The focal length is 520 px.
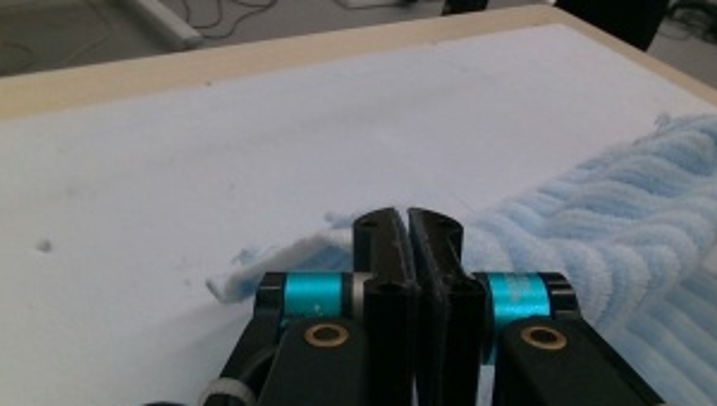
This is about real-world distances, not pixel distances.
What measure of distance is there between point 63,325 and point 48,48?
160.1cm

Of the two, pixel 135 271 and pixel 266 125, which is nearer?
pixel 135 271

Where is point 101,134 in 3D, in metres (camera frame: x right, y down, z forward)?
(-0.130, -0.034, 0.262)

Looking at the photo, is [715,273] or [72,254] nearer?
[72,254]

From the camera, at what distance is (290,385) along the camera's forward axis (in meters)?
0.059

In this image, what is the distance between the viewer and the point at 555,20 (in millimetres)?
560

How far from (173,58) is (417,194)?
18.1 cm

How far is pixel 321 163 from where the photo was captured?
282mm

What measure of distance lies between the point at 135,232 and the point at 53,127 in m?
0.086

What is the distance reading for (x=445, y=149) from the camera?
319 millimetres

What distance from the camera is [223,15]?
1.858 meters

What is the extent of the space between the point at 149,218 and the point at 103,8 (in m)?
1.804

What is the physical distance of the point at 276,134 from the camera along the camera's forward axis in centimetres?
29.3

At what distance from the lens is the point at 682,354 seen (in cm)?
23.0

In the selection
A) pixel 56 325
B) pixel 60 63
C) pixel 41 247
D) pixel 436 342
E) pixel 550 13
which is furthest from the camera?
pixel 60 63

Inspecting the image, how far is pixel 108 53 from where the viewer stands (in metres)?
1.535

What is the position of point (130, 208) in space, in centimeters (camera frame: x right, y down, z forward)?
(-10.1, 0.3, 22.8)

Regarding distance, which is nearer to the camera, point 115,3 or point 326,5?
point 115,3

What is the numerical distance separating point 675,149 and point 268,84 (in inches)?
8.92

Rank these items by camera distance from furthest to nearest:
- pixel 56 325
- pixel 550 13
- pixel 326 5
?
pixel 326 5
pixel 550 13
pixel 56 325

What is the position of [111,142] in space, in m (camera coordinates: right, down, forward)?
(-0.124, -0.030, 0.260)

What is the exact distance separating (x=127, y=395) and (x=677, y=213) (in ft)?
0.678

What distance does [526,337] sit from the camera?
0.070 metres
